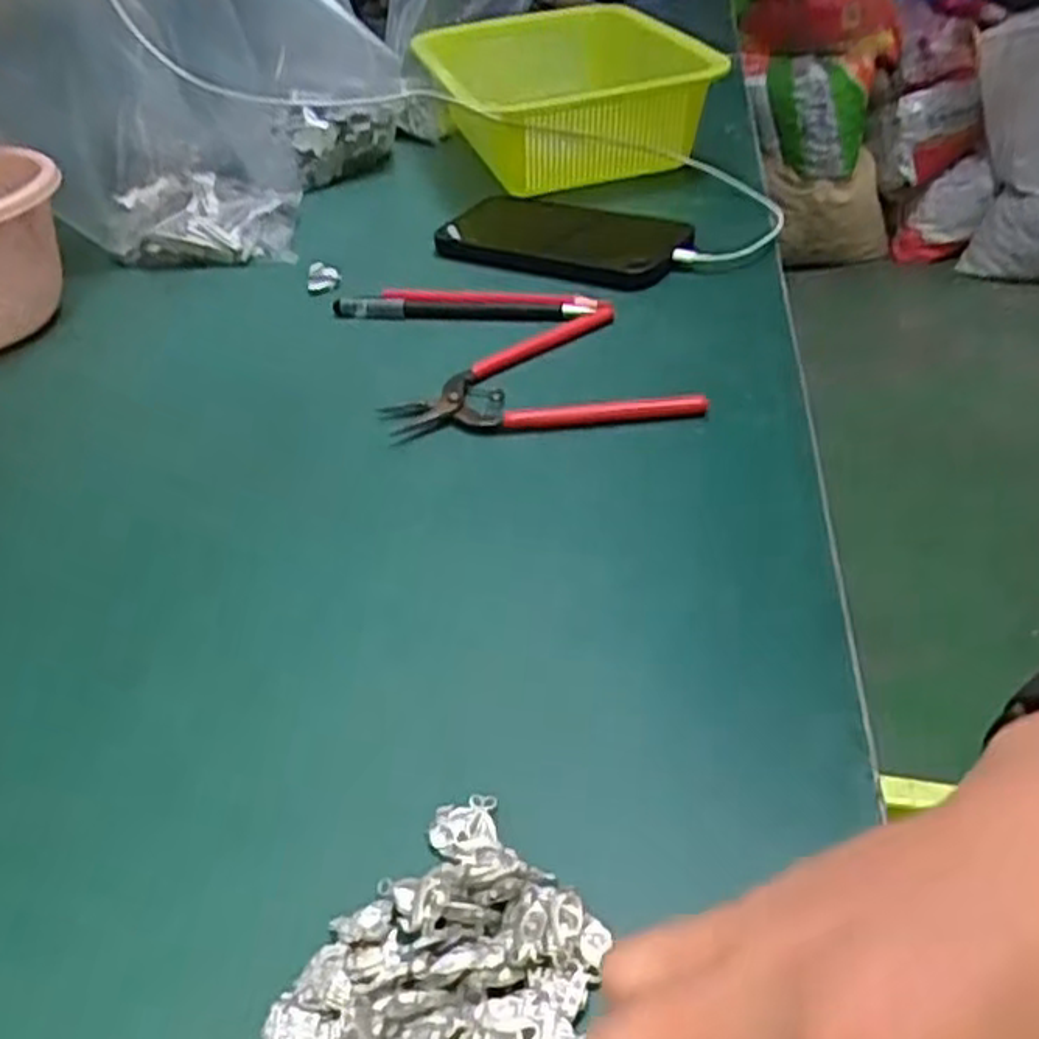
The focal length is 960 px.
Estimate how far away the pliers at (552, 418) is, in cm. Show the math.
Edge pixels: (393, 432), (709, 404)
Real span across the line of sight ≈ 16.0 cm
Span in the image = sqrt((709 - 393)^2 + (432 - 404)^2) = 317 px
Depth = focal length * real span / span in the image = 960 * 16.0 / 317 = 48.5 cm
